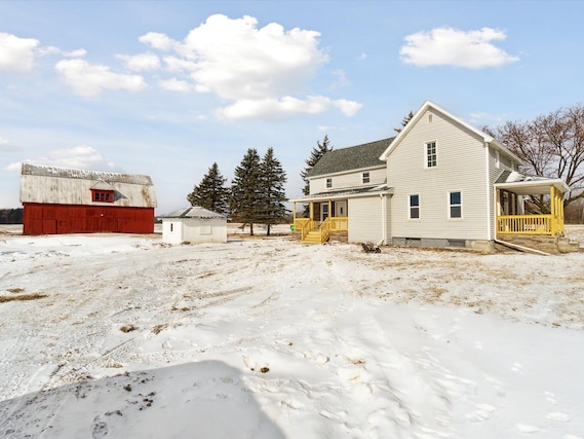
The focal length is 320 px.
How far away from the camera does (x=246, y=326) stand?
5.80m

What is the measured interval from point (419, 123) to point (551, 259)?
1015 centimetres

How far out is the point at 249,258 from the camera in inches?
596

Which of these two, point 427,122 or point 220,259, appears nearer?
point 220,259

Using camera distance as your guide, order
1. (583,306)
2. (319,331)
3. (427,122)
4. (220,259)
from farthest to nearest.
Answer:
(427,122) > (220,259) > (583,306) > (319,331)

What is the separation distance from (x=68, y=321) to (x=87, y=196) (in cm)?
3367

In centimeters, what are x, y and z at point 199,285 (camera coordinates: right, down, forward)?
(-274, 195, 959)

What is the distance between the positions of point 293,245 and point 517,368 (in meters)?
18.1

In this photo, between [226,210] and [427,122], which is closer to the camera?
[427,122]

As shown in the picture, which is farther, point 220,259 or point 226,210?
point 226,210

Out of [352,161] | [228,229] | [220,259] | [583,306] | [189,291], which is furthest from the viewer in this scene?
[228,229]

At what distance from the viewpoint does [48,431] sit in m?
2.99

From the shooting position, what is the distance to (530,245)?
1571 cm

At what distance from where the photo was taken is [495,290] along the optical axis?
8.12 m

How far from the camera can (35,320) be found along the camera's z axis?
6297 mm

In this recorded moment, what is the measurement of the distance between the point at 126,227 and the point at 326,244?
2560cm

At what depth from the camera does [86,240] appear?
24.2 meters

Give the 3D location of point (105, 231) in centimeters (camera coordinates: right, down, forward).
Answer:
(-2012, 133, 3516)

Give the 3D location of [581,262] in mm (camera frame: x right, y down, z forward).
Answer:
(11466, 1705, 12233)

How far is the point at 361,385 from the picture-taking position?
3.78 metres

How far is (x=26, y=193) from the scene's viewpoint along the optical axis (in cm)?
3219

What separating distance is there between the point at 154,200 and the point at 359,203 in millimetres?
26790

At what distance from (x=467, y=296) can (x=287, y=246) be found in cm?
1440
